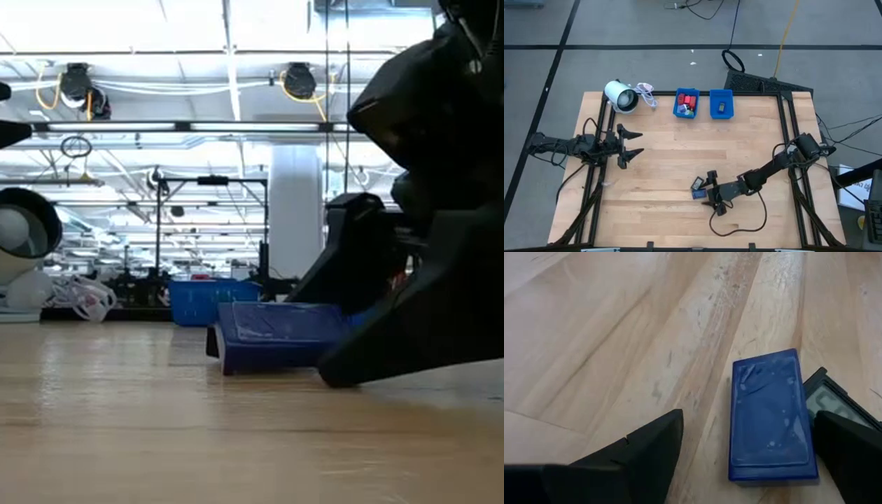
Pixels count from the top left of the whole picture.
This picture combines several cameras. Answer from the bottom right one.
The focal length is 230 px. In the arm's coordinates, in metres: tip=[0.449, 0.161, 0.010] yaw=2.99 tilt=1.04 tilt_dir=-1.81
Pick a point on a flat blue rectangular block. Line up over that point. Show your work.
Flat blue rectangular block: at (770, 417)
Where the gripper would land: (747, 415)
Offset right in the image ≈ 0.007 m
Offset up in the image ≈ -0.007 m
Image right, in the arm's axes = (cos(yaw), sin(yaw)) = (cos(2.99), sin(2.99)) = (-0.989, 0.151)
Image up, in the arm's axes = (-sin(yaw), cos(yaw)) = (-0.151, -0.989)
Move = offset right · image right + offset up · image up = 0.007 · (-0.989, 0.151) + (-0.007) · (-0.151, -0.989) = (-0.006, 0.008) m
Target = tip + move = (0.449, 0.161) + (-0.006, 0.008) = (0.443, 0.169) m
Length of the move = √((-0.006)² + 0.008²) = 0.010 m
Lined up before moving (within 0.02 m)? 0.010 < 0.02, so yes
